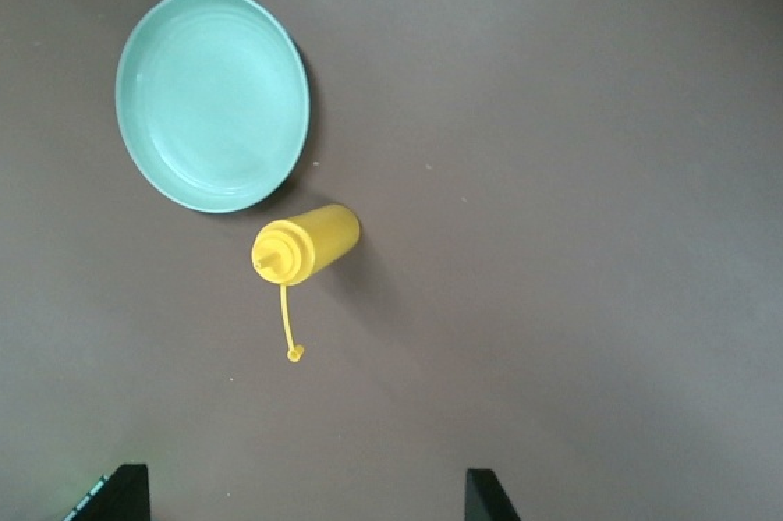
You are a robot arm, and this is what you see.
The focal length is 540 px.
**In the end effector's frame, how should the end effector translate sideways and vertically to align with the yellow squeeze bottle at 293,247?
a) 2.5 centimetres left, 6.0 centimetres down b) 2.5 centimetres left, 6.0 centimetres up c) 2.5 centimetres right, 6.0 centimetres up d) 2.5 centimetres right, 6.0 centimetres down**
b

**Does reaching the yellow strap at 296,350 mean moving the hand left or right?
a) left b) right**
a

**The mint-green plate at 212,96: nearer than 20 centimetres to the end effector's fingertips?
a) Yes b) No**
b

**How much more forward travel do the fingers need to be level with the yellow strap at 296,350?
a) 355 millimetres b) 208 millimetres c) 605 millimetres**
a

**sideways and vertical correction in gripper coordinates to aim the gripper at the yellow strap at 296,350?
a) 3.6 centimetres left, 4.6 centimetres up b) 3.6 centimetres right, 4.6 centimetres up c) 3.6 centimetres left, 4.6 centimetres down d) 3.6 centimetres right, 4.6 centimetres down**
c

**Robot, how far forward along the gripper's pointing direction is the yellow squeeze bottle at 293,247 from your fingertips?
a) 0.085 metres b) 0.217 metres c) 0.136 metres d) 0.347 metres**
b

